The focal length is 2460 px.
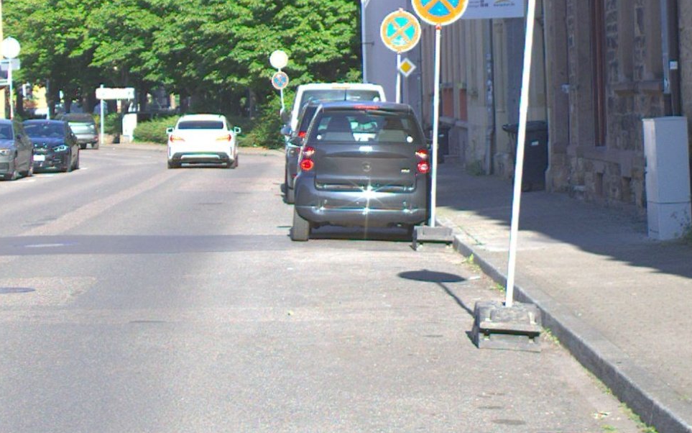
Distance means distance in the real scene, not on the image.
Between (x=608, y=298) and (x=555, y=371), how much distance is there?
2.97 m

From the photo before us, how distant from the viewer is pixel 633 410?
13.1 metres

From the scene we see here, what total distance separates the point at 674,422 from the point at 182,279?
10.2 metres

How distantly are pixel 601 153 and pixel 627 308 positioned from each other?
56.4ft

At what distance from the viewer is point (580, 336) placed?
1606 cm

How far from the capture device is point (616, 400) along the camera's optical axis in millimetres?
13501

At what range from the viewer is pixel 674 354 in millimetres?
14398

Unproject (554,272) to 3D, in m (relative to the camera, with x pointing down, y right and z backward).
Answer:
(0.46, 1.70, -20.26)

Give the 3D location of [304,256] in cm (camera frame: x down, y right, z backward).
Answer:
(38, -40, -2379)

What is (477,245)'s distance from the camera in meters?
25.4

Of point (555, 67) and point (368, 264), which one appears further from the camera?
point (555, 67)

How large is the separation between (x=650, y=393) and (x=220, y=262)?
1115 centimetres

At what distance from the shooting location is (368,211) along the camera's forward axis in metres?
26.8

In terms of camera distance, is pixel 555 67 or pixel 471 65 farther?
pixel 471 65

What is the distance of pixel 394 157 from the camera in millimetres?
26886

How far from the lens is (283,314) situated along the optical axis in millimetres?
17957

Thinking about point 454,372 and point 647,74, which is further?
point 647,74

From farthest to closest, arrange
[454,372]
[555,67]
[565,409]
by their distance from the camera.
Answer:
[555,67]
[454,372]
[565,409]

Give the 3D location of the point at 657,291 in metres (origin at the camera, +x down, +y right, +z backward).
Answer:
(0.54, 2.28, -18.15)

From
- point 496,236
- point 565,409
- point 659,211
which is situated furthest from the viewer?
point 659,211

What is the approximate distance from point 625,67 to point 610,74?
976 millimetres

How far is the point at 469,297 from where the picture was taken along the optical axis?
63.3 ft

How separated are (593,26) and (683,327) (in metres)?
18.9
